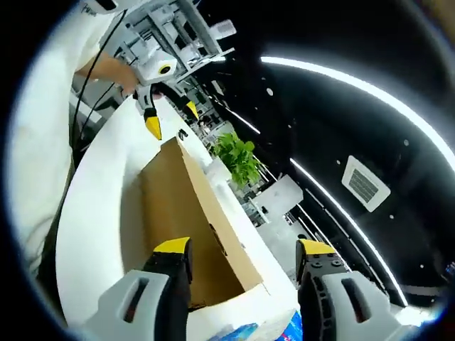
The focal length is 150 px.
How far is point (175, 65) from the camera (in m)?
0.218
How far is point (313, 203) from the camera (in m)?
5.063
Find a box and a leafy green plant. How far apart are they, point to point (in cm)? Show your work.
Box: pixel (180, 205), depth ≈ 18.6 cm
Leafy green plant: pixel (234, 152), depth ≈ 82.0 cm
Difference in the image plane ≈ 16.6 cm
Depth difference = 82.0 − 18.6 = 63.4 cm
Total distance = √(difference in the image plane² + depth difference²) = √(16.6² + 63.4²) = 65.5 cm
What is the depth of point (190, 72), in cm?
171.3
